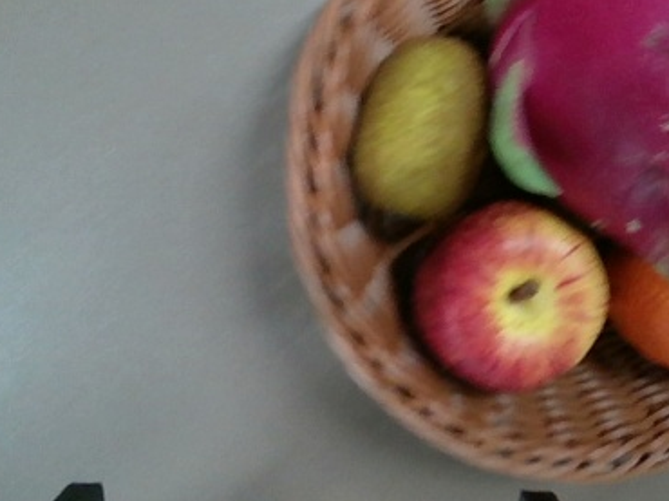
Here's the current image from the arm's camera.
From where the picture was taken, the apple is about 10 in away.
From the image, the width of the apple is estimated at 3 in.
